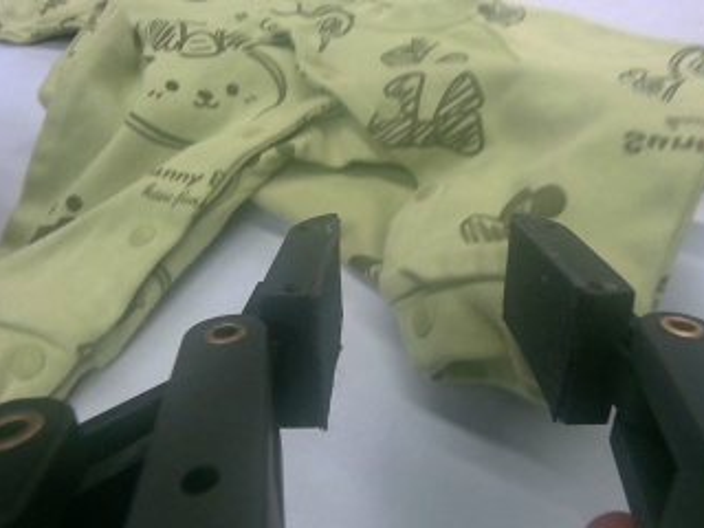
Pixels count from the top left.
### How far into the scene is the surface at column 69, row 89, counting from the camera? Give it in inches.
8.6 in or so.

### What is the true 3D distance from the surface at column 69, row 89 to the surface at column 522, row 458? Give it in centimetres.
Around 23.1 cm, point to point.

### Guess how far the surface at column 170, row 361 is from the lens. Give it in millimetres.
About 160 mm.

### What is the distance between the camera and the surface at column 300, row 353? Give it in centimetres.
7.9 cm from the camera.

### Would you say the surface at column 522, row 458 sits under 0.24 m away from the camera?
yes

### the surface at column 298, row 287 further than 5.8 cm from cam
yes

